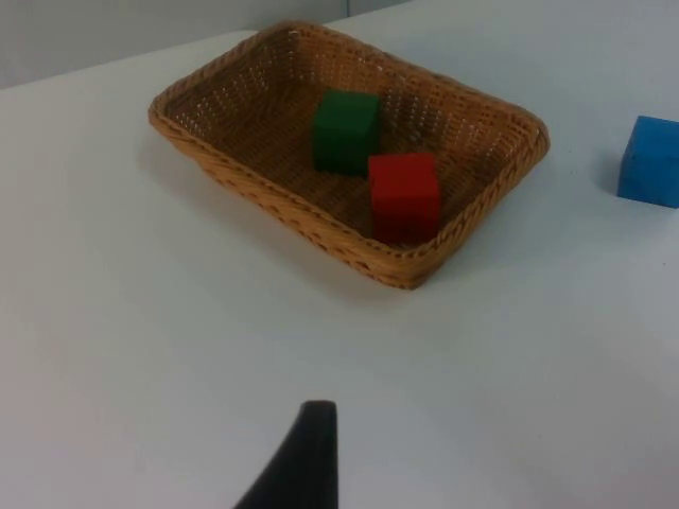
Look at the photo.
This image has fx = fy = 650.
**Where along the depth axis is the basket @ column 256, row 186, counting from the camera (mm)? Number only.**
483

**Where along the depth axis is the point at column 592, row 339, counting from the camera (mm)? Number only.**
460

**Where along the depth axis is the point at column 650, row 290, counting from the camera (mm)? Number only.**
486

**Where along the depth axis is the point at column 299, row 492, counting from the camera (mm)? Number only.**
78

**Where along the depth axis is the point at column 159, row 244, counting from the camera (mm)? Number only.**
532

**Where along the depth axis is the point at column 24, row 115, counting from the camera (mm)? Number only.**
647

